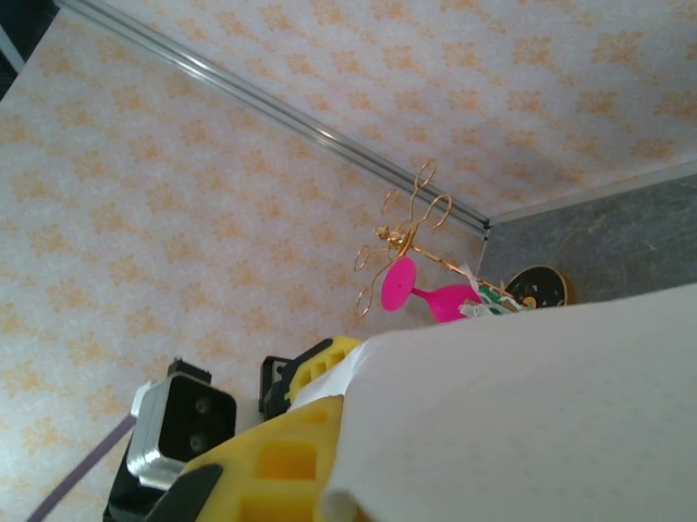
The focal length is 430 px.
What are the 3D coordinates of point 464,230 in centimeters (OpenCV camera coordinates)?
(26.7, -6.6, 101.9)

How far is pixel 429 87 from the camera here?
26.32 inches

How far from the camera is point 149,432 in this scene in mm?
192

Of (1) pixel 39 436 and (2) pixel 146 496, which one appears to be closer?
(2) pixel 146 496

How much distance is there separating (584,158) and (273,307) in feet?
1.99

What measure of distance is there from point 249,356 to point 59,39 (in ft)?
2.10

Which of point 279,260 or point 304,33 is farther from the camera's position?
point 279,260

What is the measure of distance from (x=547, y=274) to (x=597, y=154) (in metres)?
0.21

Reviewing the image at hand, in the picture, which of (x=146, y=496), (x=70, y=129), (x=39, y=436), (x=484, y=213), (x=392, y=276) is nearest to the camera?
(x=146, y=496)

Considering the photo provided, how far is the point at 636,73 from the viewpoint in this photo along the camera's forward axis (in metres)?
0.52

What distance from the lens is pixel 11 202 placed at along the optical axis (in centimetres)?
66.9

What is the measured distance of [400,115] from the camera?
0.76 m

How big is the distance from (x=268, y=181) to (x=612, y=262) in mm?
616

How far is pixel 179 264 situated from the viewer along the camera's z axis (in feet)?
2.49

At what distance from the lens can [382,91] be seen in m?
0.72

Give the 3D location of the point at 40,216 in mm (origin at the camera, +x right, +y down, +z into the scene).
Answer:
(-505, -66, 682)

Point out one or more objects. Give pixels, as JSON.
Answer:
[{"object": "sheet", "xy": [523, 413]}]

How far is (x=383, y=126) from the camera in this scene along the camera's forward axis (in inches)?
31.93
